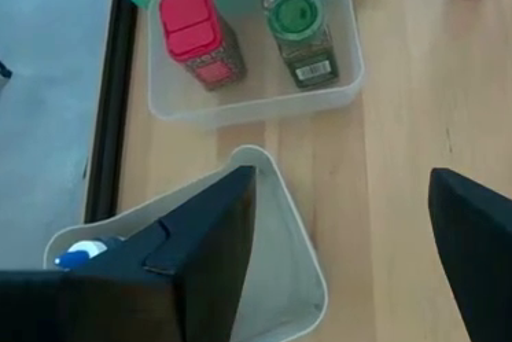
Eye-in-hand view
An arrow drawn on the photo from the green jar at (x=298, y=24) to the red-capped jar at (x=201, y=35) points which way horizontally, left or right?
A. left
B. right
Answer: A
Moving a pointer leftward across the image, is the green jar at (x=298, y=24) reached after the red-capped jar at (x=201, y=35)?
A. yes
B. no
Answer: B
